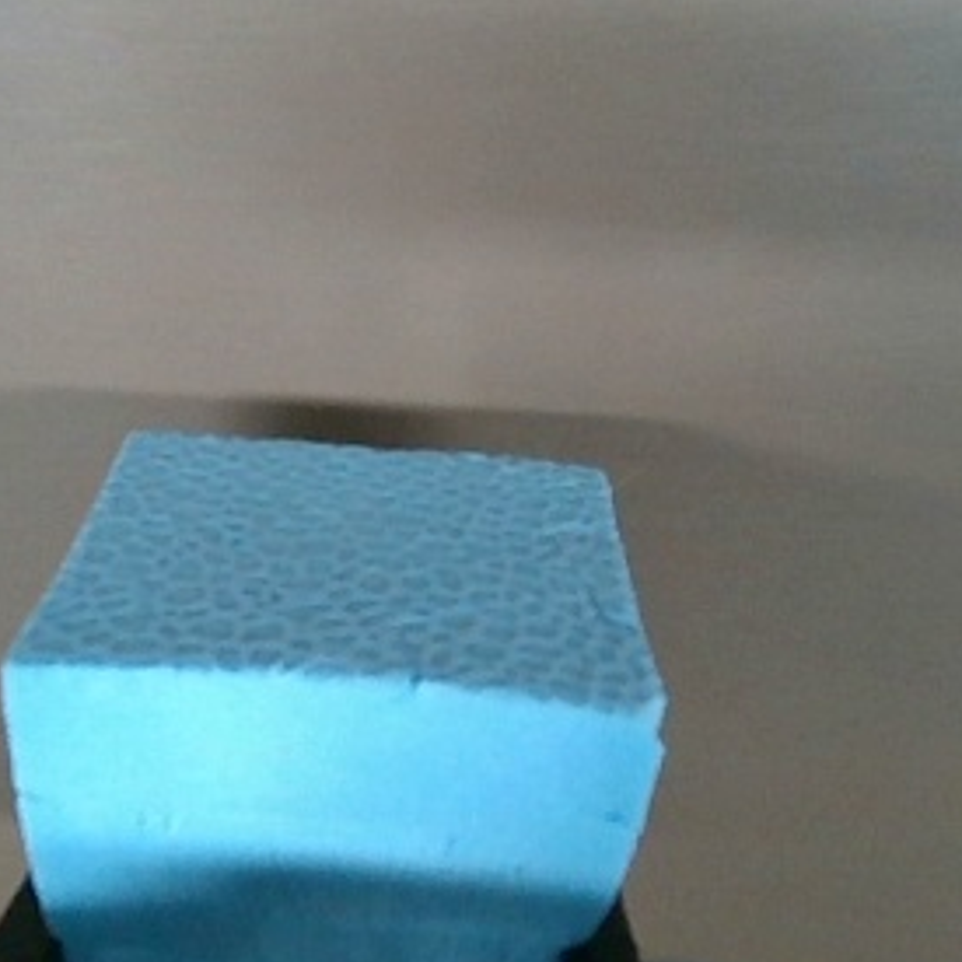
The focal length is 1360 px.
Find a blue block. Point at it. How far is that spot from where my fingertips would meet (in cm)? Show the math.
Where the fingertips would meet: pixel (328, 947), depth ≈ 16.4 cm
Blue block: pixel (337, 697), depth ≈ 10.8 cm
Forward = object depth - fingertip depth = 10.8 - 16.4 = -5.6 cm
Right of the fingertips ≈ 0.4 cm
Down from the fingertips ≈ -4.1 cm
Straight-line distance = sqrt(forward^2 + right^2 + down^2) = sqrt((-5.6)^2 + 0.4^2 + (-4.1)^2) = 7.0 cm
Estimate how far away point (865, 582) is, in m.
0.207
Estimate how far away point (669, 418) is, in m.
0.199
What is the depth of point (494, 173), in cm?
18.8
